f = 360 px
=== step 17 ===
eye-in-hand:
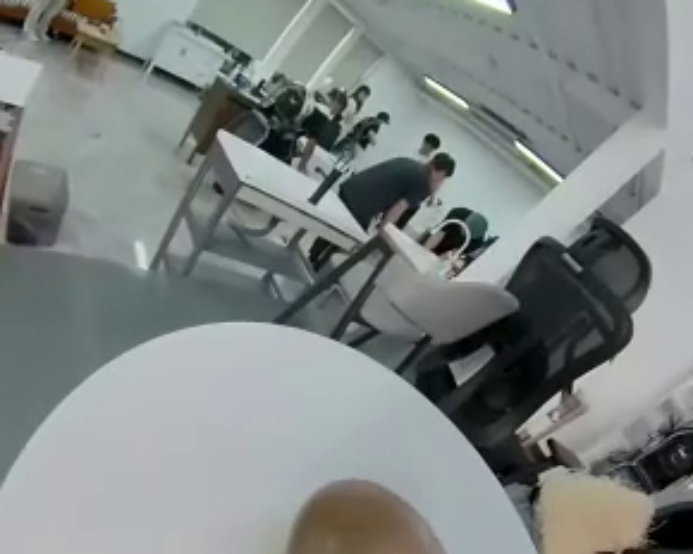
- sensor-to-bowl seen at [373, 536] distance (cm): 16
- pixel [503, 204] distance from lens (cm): 510
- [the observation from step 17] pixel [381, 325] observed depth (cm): 121
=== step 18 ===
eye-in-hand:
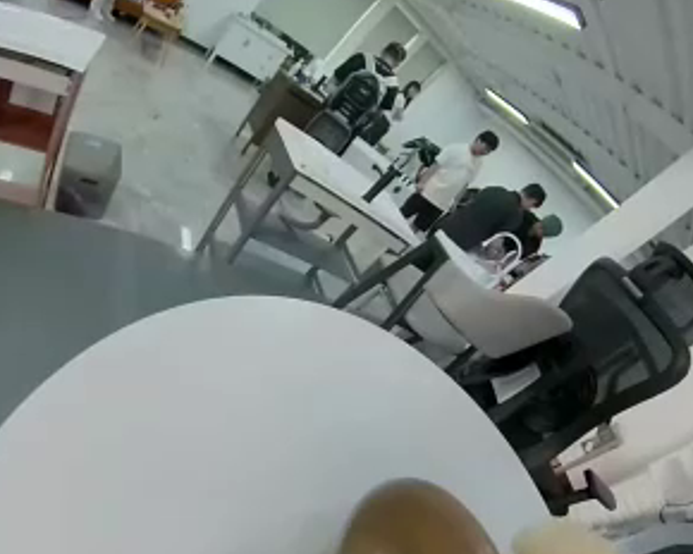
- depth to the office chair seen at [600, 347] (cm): 89
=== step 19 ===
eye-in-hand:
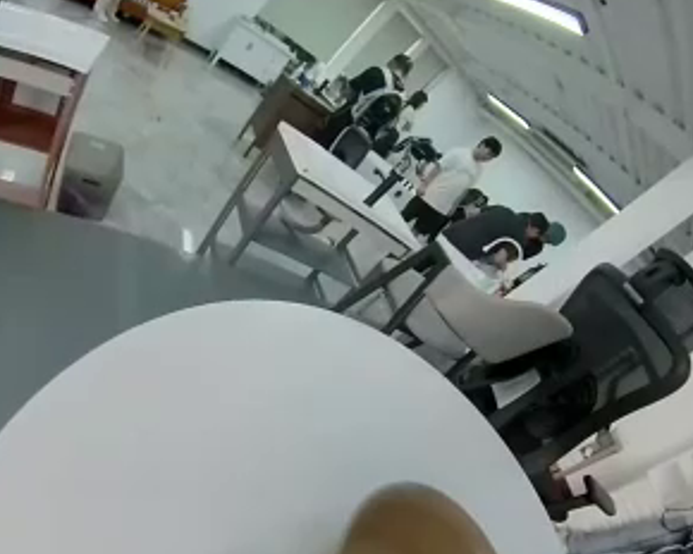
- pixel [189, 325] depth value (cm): 19
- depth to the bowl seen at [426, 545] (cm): 12
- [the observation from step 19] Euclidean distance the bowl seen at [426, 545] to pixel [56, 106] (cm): 165
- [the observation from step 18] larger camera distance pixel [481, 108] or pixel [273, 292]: pixel [481, 108]
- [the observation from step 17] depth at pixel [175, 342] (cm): 24
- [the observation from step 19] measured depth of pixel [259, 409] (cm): 18
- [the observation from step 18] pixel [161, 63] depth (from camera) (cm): 381
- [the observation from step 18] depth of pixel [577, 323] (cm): 102
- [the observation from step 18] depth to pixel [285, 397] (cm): 20
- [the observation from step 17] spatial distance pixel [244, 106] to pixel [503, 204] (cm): 366
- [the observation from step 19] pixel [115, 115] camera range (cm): 234
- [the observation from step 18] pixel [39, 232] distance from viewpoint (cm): 90
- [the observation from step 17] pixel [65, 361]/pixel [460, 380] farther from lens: pixel [460, 380]
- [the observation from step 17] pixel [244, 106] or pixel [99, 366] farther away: pixel [244, 106]
